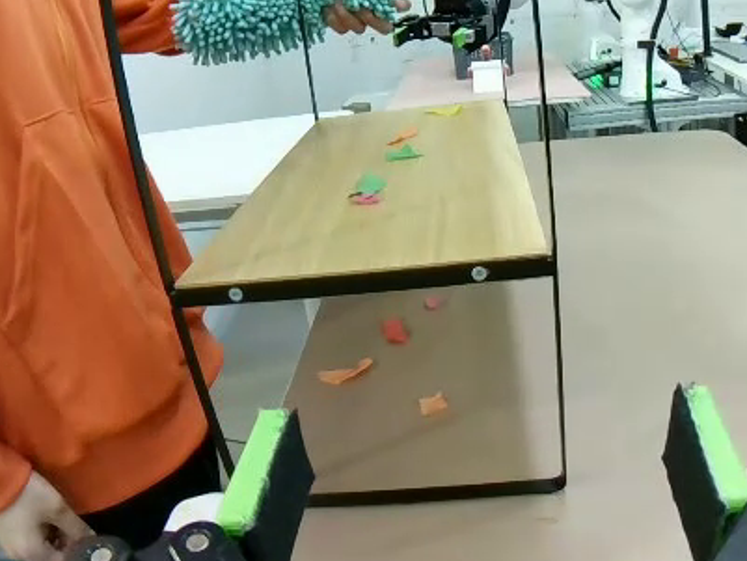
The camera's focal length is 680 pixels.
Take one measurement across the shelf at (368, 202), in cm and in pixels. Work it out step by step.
True span: about 19.6 cm
Edge pixels: (231, 215), (530, 187)
Apparent span = sqrt((530 - 231)^2 + (215 - 187)^2) = 300 px
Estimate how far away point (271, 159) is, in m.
1.23
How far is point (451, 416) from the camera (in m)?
0.47
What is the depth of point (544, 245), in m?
0.34
